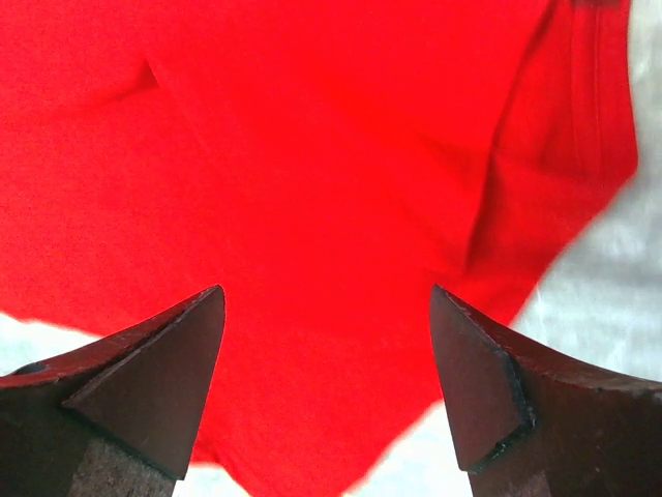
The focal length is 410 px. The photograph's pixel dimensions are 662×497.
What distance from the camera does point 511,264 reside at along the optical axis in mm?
207

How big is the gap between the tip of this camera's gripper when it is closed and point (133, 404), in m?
0.08

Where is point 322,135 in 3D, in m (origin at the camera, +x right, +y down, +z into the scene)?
(-0.009, -0.059, 0.217)

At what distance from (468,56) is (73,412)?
199 mm

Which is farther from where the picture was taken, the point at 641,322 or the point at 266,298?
the point at 266,298

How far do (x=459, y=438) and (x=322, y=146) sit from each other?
0.16 metres

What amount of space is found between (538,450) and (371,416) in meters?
0.21

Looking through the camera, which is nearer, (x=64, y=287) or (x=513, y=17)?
(x=513, y=17)

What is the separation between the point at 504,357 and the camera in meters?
0.08

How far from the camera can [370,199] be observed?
0.22 m

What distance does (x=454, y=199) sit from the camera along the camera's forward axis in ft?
0.68

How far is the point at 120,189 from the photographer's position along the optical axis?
10.55 inches

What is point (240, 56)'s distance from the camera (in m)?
0.21

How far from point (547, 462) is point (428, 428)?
20.3cm

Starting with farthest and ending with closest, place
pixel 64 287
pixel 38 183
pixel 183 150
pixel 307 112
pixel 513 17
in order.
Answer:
pixel 64 287
pixel 38 183
pixel 183 150
pixel 307 112
pixel 513 17

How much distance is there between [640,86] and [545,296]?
0.343 ft

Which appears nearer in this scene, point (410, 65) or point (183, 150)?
point (410, 65)

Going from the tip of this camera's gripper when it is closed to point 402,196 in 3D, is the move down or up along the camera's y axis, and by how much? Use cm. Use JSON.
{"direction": "up", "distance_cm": 4.5}

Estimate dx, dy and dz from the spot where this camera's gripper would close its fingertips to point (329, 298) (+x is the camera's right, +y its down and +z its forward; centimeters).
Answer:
(-0.1, 1.3, 9.5)

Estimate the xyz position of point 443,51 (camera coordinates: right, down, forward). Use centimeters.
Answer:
(4.9, -9.3, 19.2)

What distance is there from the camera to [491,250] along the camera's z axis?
20.7 cm

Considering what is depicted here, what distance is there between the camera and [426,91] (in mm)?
199

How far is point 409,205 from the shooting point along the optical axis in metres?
0.21

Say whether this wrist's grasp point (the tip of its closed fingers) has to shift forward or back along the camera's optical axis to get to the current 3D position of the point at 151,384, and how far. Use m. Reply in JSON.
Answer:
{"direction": "back", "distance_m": 0.057}

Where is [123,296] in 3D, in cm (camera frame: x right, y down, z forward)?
(-15.7, 3.7, 29.5)

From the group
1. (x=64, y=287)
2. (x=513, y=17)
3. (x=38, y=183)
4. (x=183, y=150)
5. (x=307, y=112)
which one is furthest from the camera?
(x=64, y=287)

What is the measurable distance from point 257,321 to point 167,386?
0.17 meters
